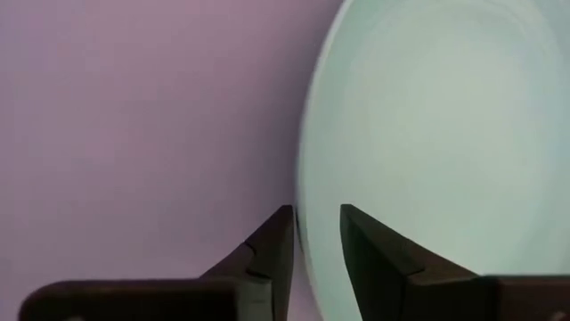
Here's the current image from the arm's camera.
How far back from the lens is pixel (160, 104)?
10.4 centimetres
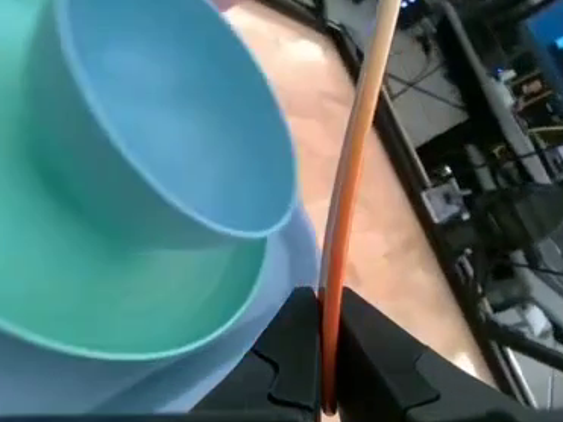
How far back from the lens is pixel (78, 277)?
22.7 centimetres
